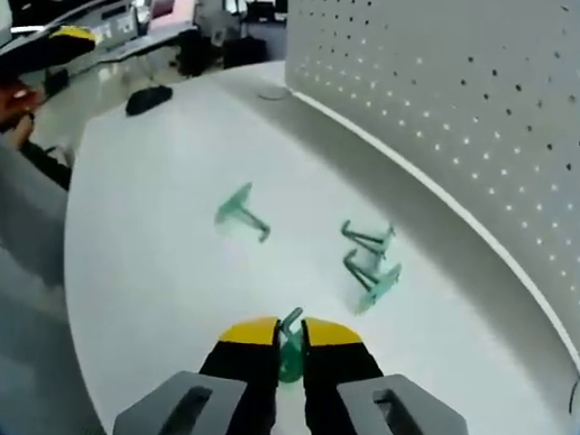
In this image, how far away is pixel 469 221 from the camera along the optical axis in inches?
8.08

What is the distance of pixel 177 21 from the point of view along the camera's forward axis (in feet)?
1.59

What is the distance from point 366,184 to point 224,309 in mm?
179

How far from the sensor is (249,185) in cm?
20.6

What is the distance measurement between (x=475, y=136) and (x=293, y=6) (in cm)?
31.8

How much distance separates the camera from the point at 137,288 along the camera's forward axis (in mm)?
152

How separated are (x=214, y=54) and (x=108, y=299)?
3931 millimetres

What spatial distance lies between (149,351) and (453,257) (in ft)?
0.85

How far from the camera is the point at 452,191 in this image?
214 mm

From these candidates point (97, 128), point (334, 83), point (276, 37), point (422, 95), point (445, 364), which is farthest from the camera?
point (276, 37)

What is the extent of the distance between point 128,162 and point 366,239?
29.1cm

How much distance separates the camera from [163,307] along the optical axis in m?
0.15

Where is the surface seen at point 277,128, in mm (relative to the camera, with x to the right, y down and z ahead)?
(-16, -118, 299)

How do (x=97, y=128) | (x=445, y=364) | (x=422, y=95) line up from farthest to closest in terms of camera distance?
(x=97, y=128) → (x=422, y=95) → (x=445, y=364)

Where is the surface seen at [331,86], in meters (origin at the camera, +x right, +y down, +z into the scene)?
(0.059, -0.185, 0.297)

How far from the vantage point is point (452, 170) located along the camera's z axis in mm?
205

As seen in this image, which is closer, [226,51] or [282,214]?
[282,214]

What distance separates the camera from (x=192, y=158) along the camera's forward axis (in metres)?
0.25

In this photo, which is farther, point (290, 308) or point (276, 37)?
point (276, 37)

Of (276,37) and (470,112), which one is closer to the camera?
(470,112)

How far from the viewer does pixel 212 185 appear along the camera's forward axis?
0.23m

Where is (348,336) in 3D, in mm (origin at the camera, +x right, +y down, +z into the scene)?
(23, 47, 83)

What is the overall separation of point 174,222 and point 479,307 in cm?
28.2
